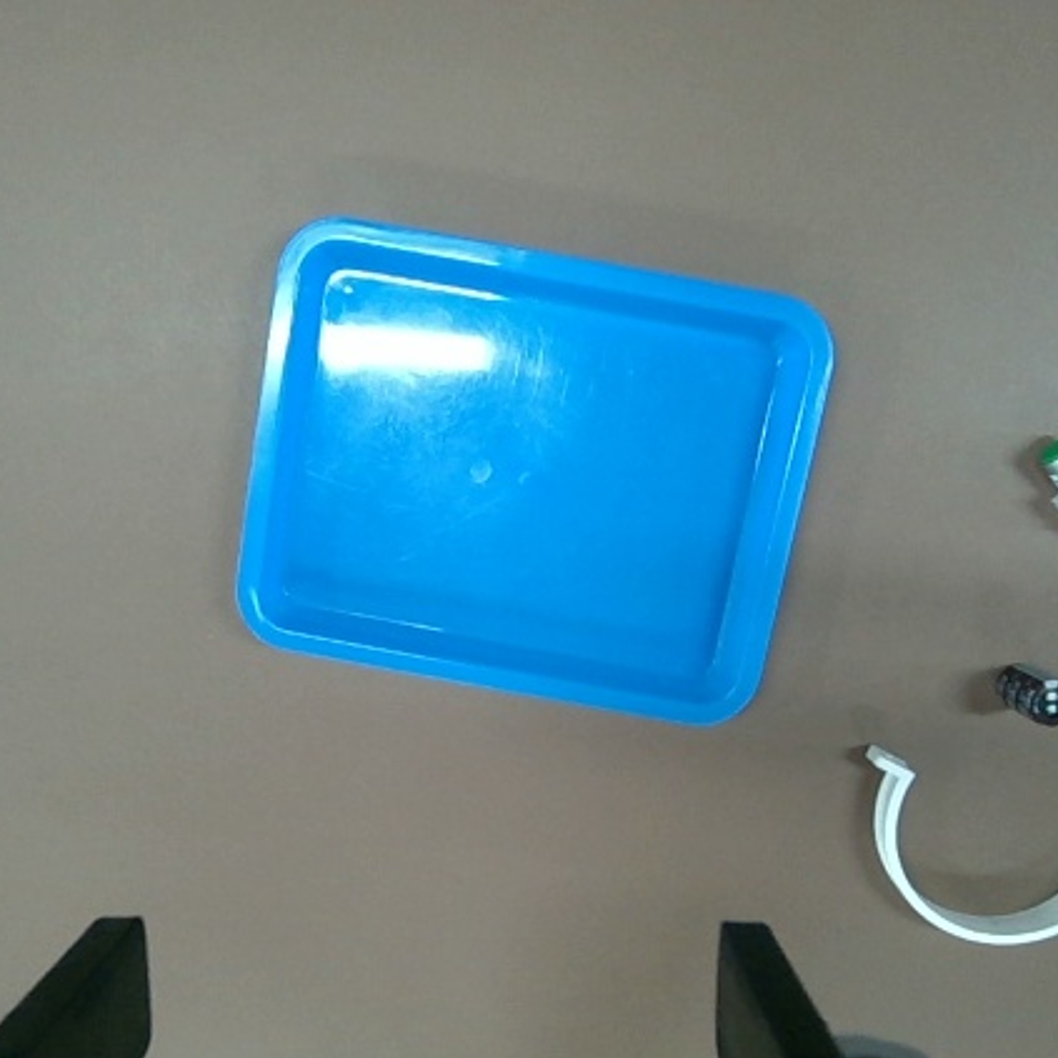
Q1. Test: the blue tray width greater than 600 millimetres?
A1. Nope

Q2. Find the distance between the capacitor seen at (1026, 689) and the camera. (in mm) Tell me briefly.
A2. The range from the camera to the capacitor seen at (1026, 689) is 590 millimetres.

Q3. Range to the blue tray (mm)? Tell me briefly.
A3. Relative to the camera, the blue tray sits at a depth of 614 millimetres.

